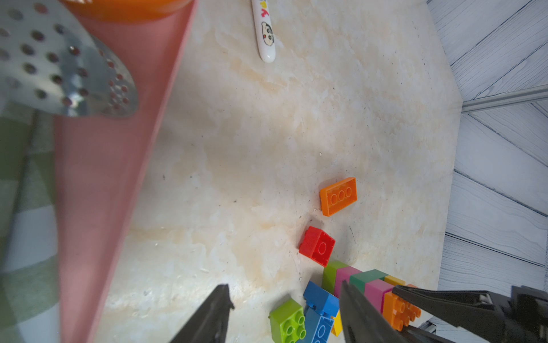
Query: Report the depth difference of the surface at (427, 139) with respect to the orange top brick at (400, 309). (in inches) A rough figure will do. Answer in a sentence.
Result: With the orange top brick at (400, 309) set to zero depth, the surface at (427, 139) sits at 11 inches.
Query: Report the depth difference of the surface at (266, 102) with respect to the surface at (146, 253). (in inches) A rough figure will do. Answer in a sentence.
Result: With the surface at (146, 253) set to zero depth, the surface at (266, 102) sits at 2 inches.
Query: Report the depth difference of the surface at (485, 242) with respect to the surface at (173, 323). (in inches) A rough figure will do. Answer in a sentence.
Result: With the surface at (173, 323) set to zero depth, the surface at (485, 242) sits at 18 inches.
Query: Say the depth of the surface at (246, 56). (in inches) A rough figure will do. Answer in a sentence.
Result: Judging by eye, the surface at (246, 56) is 7 inches from the camera.
